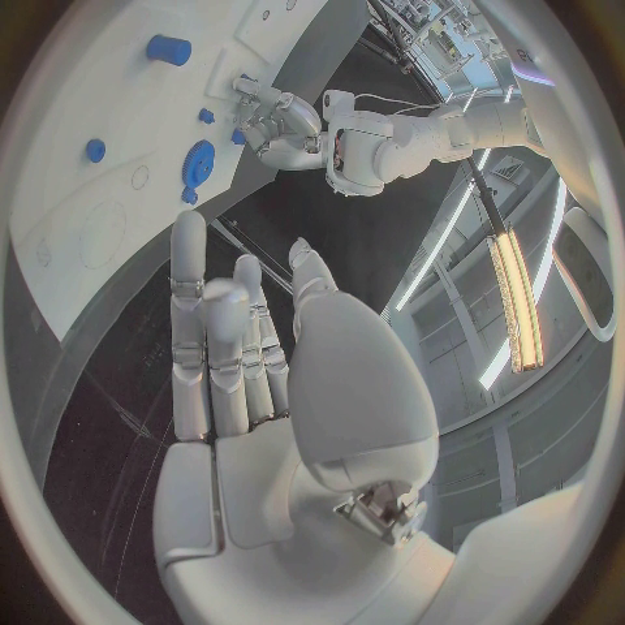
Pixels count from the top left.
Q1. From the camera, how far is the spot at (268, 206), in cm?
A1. 94.8

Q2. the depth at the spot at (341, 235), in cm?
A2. 109.0

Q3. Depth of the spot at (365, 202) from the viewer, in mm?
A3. 1001

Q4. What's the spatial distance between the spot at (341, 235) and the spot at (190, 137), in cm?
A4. 104.2

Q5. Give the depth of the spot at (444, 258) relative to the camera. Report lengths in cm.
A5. 264.4

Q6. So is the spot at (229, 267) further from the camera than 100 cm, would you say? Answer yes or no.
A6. no

